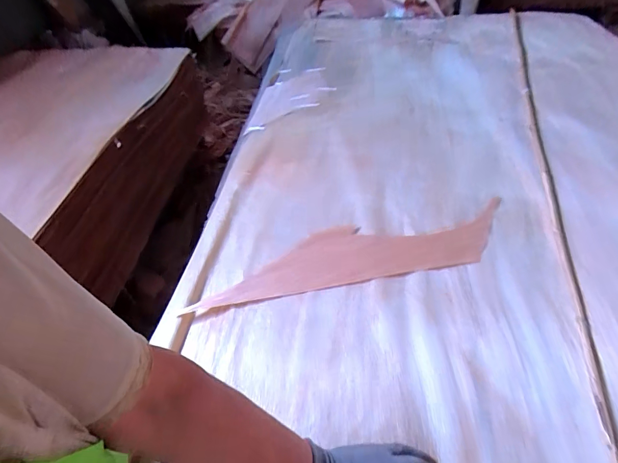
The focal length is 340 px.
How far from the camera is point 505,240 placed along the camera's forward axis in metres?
0.617

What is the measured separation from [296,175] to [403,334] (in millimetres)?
436

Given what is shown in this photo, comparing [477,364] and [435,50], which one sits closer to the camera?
[477,364]

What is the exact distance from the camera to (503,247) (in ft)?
1.995

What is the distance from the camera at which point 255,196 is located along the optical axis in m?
0.779

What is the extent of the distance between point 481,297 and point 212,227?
52.3 cm

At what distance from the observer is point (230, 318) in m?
0.572

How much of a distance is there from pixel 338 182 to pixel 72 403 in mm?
637

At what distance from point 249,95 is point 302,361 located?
2209 millimetres

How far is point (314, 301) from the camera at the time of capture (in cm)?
57.0

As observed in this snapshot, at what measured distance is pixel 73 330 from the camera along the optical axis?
0.231 metres

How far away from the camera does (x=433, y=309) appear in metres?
0.538

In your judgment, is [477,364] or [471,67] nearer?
[477,364]

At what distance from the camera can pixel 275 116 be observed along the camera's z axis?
102.1 cm

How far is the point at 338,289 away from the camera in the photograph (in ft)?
1.919

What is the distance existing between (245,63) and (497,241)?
2.117m

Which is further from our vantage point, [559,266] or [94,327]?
[559,266]

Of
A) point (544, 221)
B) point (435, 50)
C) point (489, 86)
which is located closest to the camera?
point (544, 221)

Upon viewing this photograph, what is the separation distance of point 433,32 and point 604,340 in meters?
1.166

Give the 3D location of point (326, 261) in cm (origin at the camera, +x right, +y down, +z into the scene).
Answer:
(3.1, 5.5, 61.8)

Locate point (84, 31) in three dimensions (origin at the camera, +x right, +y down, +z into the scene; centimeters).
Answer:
(-143.2, -127.6, 219.4)

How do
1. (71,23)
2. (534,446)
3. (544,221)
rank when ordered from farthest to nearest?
(71,23), (544,221), (534,446)

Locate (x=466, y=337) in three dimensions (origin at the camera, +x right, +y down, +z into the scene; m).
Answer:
(0.234, 0.157, 0.510)
